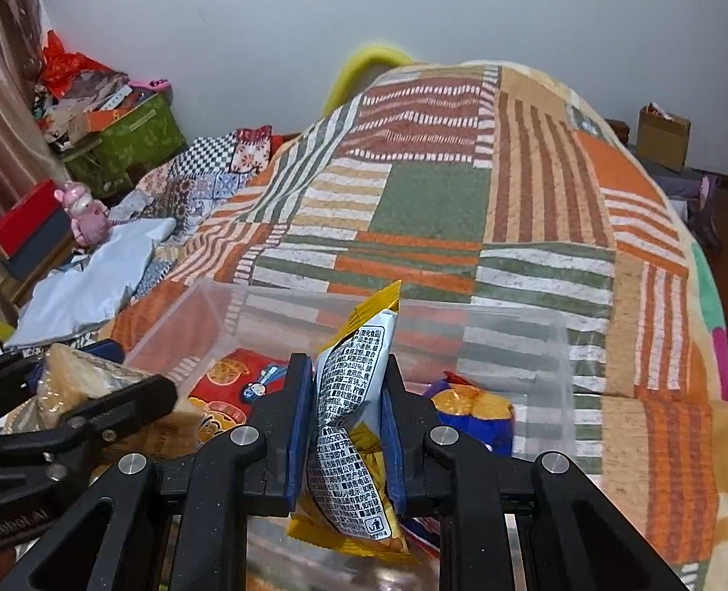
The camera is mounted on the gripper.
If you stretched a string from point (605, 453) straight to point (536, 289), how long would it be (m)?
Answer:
0.140 m
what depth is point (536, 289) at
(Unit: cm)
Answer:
27.1 cm
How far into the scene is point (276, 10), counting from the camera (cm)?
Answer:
106.5 cm
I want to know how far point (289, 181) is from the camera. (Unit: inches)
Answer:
17.8 in
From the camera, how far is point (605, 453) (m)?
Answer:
0.176 m
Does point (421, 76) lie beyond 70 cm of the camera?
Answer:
Nope
